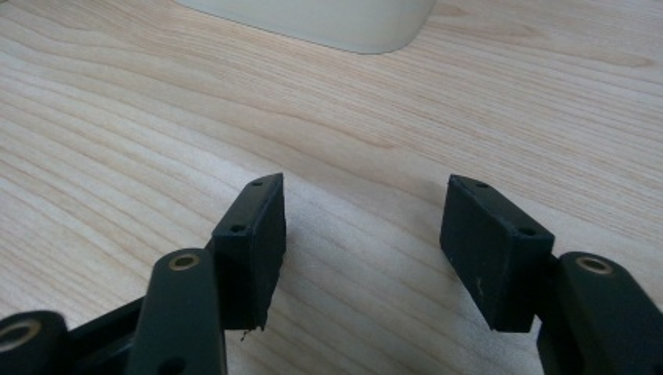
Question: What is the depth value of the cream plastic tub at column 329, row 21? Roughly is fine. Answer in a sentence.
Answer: It's 0.14 meters away.

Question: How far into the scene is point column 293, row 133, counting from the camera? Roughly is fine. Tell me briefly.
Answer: About 0.13 meters from the camera.

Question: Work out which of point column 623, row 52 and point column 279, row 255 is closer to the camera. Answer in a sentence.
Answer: Point column 279, row 255 is nearer the lens.

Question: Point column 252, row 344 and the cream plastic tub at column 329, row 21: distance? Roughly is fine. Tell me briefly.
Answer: About 0.13 meters, straight-line.

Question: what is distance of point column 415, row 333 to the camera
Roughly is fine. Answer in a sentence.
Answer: Its depth is about 0.10 meters.

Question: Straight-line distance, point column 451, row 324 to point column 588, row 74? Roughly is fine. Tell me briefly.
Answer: About 0.13 meters.

